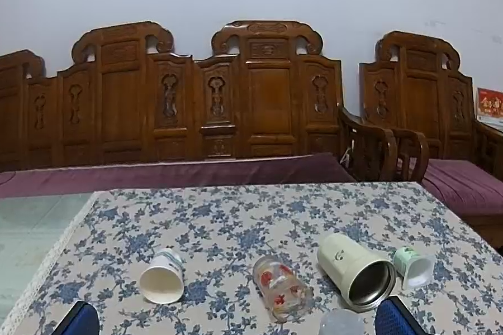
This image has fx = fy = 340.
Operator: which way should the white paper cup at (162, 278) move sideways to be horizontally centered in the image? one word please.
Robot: right
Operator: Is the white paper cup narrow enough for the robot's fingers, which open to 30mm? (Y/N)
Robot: N
